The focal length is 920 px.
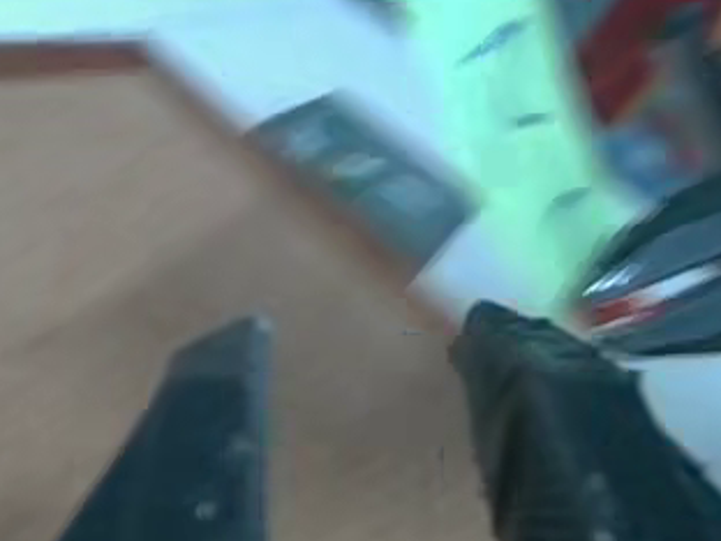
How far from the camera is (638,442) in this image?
71mm

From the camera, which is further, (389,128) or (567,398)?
(389,128)

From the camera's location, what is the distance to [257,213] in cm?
32.1

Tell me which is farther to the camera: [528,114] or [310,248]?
[310,248]

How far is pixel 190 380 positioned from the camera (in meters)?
0.08

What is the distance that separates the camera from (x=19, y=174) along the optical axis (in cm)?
25.6

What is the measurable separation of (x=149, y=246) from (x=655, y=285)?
0.483 feet

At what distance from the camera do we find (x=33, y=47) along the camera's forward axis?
31.8cm

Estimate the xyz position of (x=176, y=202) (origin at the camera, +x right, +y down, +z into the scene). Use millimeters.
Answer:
(-60, -22, 296)

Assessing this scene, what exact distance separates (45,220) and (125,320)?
1.54 inches

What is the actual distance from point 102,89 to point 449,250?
0.516ft

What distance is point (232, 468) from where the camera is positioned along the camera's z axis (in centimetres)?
6.6

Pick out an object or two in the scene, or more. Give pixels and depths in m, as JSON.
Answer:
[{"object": "tray", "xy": [354, 169], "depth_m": 0.399}]

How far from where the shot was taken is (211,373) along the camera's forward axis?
0.08 metres

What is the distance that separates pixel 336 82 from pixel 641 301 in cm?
33.1

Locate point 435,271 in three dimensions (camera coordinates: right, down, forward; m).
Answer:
(0.029, 0.000, 0.369)

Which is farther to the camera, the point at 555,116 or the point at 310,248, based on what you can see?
the point at 310,248

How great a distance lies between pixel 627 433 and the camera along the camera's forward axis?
0.235 feet
